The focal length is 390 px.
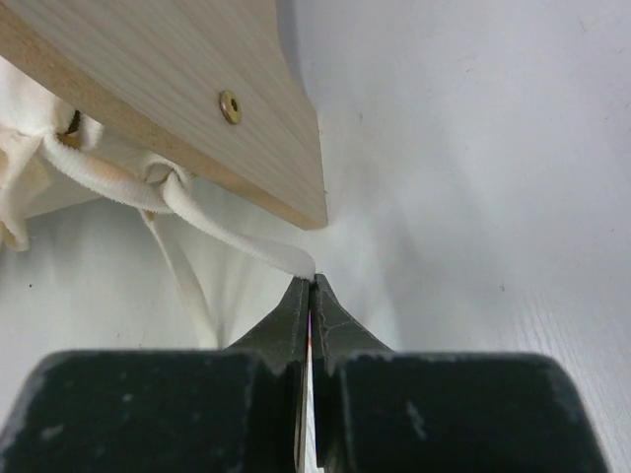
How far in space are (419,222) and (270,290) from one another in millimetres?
90

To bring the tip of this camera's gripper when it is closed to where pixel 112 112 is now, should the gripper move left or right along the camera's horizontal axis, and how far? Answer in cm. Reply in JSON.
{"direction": "left", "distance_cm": 4.7}

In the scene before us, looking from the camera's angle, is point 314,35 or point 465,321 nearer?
point 465,321

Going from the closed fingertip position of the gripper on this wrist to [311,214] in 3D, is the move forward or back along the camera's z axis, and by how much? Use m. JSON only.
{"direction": "forward", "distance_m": 0.044}

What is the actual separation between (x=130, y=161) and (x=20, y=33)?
0.05 metres

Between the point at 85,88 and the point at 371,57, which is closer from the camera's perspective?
the point at 85,88

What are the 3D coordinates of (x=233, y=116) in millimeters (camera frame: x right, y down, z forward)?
(-28, -42, 133)

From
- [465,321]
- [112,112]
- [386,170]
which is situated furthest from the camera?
[386,170]

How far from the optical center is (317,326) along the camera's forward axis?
9.3 centimetres

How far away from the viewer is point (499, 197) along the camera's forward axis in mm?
184

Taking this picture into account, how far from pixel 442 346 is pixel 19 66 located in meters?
0.18

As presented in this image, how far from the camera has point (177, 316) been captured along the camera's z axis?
0.24m

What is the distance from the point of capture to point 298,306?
107 mm

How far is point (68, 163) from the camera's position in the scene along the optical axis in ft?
0.35

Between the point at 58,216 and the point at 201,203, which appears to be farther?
the point at 58,216

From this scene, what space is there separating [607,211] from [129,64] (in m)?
0.19

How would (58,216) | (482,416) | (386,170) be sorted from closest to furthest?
(482,416)
(386,170)
(58,216)

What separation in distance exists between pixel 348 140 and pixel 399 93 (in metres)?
0.04

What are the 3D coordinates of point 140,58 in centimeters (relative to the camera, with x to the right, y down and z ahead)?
(-4.5, -4.6, 9.7)

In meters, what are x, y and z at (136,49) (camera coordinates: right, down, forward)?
(-0.045, -0.048, 0.096)

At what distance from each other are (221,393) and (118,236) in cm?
27.5

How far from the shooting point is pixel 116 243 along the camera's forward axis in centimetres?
27.2

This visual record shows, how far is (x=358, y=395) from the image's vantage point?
0.03 metres

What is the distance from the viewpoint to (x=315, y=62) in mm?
240

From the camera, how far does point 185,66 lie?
0.12 meters

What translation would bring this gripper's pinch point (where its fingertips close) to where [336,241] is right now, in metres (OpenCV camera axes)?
(0.013, -0.015, 0.061)

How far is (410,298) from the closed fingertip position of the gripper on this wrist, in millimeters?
65
